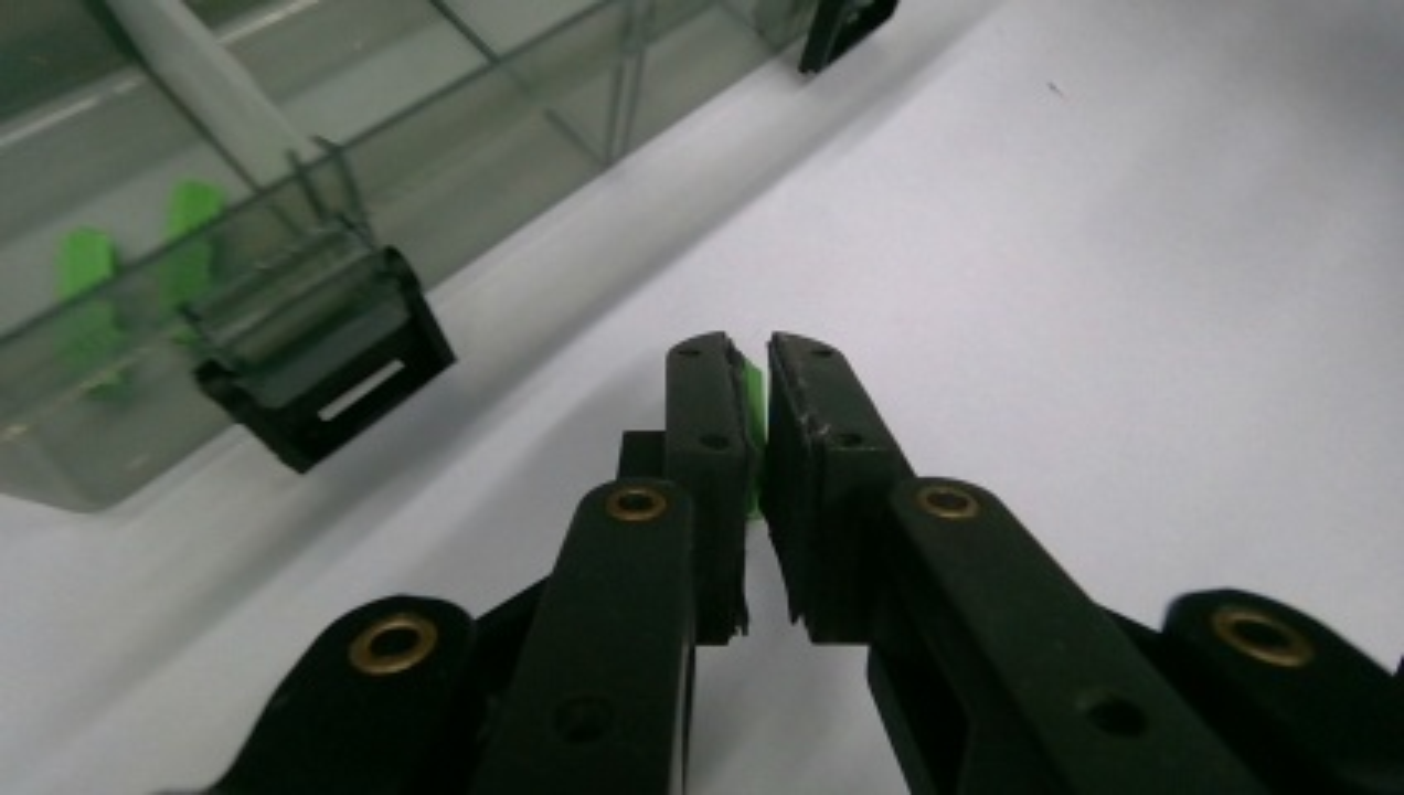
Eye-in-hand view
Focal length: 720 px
Prompt: Depth estimate for the black latch @ column 319, row 339, please. I need it in inches. Number only.
Response: 3.4

Prompt: need width of the black latch @ column 319, row 339
I need it in inches. Number only.
Response: 1.0

